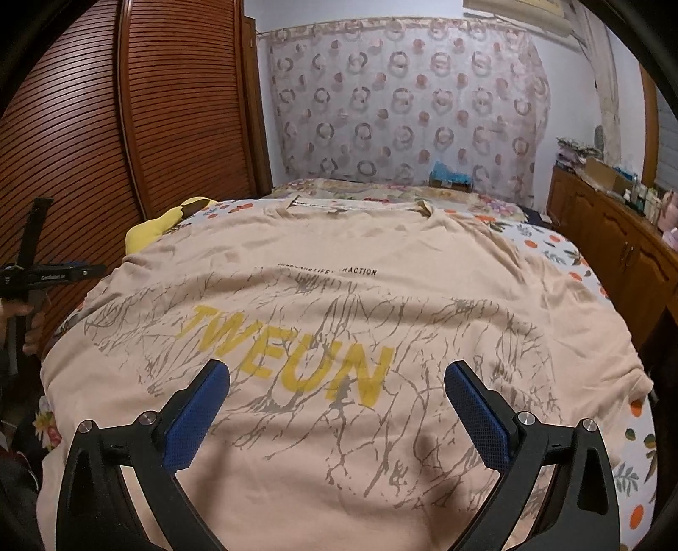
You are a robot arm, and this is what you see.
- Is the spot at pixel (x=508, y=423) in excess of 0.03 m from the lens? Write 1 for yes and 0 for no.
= 1
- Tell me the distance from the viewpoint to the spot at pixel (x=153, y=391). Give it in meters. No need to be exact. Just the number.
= 0.18
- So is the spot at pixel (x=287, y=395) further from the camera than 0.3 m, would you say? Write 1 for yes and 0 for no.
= 0
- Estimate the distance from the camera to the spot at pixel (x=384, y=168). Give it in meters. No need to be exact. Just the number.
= 1.94
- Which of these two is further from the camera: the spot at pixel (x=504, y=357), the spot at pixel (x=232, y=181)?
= spot at pixel (x=232, y=181)
